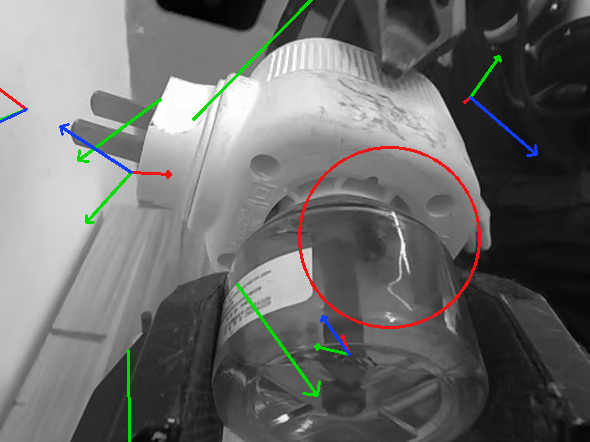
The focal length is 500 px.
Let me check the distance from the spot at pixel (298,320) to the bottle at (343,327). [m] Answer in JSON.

{"estimate_m": 0.006}

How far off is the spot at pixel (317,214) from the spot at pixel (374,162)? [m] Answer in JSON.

{"estimate_m": 0.019}

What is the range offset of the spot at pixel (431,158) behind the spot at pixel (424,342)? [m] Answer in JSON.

{"estimate_m": 0.030}

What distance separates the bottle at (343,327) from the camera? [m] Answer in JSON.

{"estimate_m": 0.065}

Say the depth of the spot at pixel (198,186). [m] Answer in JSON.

{"estimate_m": 0.103}

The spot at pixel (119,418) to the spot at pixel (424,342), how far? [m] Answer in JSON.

{"estimate_m": 0.040}

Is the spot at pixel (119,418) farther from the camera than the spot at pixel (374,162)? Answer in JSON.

{"estimate": false}

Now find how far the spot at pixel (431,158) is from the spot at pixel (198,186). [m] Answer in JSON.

{"estimate_m": 0.046}

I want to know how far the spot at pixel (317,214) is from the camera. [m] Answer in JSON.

{"estimate_m": 0.082}

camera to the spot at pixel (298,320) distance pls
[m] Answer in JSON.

{"estimate_m": 0.067}

